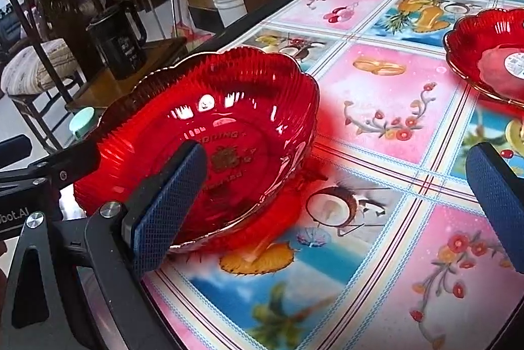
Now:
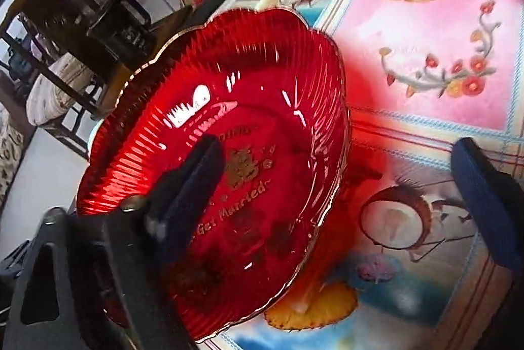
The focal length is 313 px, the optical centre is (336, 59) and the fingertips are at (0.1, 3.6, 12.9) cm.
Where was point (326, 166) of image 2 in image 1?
[289, 167]
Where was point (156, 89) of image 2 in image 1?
[167, 89]
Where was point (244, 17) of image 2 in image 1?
[253, 55]
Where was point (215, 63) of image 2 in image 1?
[216, 85]
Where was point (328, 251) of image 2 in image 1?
[279, 221]
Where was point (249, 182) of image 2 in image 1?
[230, 169]
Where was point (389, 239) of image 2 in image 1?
[324, 218]
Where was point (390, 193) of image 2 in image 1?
[331, 190]
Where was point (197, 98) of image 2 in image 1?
[201, 104]
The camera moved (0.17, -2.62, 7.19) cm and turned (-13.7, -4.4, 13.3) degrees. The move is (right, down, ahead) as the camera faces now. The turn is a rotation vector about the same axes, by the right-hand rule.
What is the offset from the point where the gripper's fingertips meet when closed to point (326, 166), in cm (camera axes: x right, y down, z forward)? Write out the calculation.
Same point in image 1: (289, 167)
Lens distortion: small
Corrected for the turn = (289, 167) rotated by (13.7, 4.4, -13.3) degrees = (331, 93)
Parallax in y = 93 - 166 = -73 px
Pixels from centre = 93 - 59 = 34 px
Depth = (focal length * move down - pixels from centre * move ahead) / parallax = (313 * (-2.62) - 34 * 7.19) / (-73) = (-820.06 - 244.46) / (-73) = -1064.52 / (-73) = 14.6 cm
Right of the camera = (x - centre x) * depth / focal length = (326 - 336) * 14.6 / 313 = -0.5 cm
Down from the camera = (y - centre y) * depth / focal length = (166 - 59) * 14.6 / 313 = 5.0 cm
From the fingertips = (right, down, depth) - fingertips = (-0.5, 5.0, 14.6) - (0.1, 3.6, 12.9) = (-0.6, 1.4, 1.7) cm
Would closing now pinch that exact spot? no
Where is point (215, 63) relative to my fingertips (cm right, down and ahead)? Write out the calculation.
Same point in image 1: (216, 85)
Lens distortion: small
Corrected for the turn = (216, 85) rotated by (13.7, 4.4, -13.3) degrees = (243, 34)
Parallax in y = 34 - 63 = -29 px
Pixels from centre = 34 - 59 = -25 px
Depth = (focal length * move down - pixels from centre * move ahead) / parallax = (313 * (-2.62) - (-25) * 7.19) / (-29) = (-820.06 - (-179.75)) / (-29) = -640.31 / (-29) = 22.1 cm
Right of the camera: about -9.0 cm
Down from the camera: about 0.2 cm
From the fingertips = (right, down, depth) - fingertips = (-9.0, 0.2, 22.1) - (0.1, 3.6, 12.9) = (-9.1, -3.4, 9.2) cm
Would closing now pinch that exact spot? no
